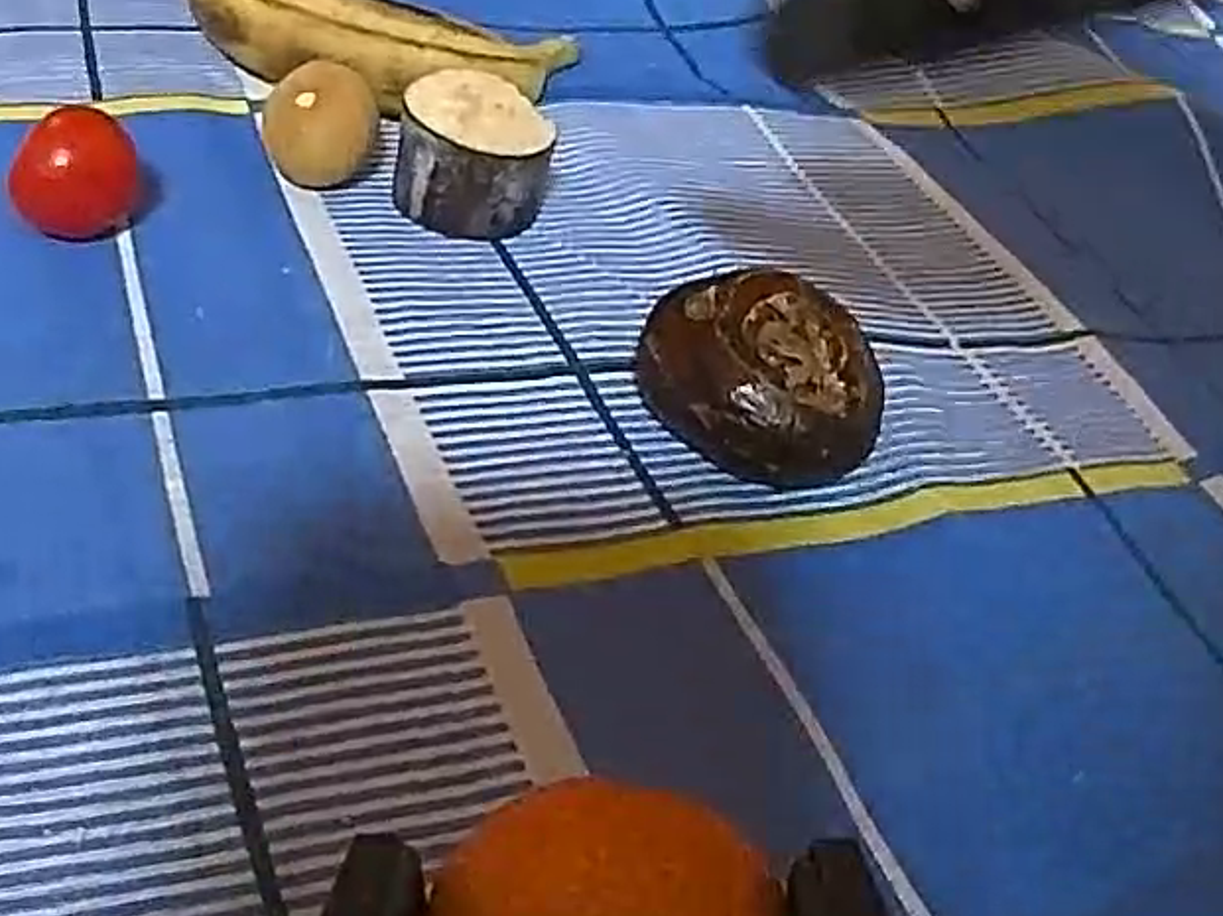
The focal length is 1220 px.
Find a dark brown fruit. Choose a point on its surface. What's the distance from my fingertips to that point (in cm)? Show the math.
Where the fingertips would meet: at (598, 868), depth ≈ 13.1 cm
Dark brown fruit: at (763, 377), depth ≈ 20.3 cm
Forward = object depth − fingertip depth = 20.3 − 13.1 = 7.2 cm
Right of the fingertips ≈ 2.8 cm
Down from the fingertips ≈ -6.4 cm
Total distance = √(forward² + right² + down²) = √(7.2² + 2.8² + (-6.4)²) = 10.0 cm
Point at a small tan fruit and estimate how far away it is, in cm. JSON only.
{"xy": [320, 121], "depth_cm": 23.8}
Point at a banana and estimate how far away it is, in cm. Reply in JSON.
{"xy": [355, 22], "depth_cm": 24.1}
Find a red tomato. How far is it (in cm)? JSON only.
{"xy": [73, 170], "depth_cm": 20.6}
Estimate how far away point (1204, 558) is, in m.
0.229
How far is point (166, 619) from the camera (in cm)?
16.0
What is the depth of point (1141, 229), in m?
0.345
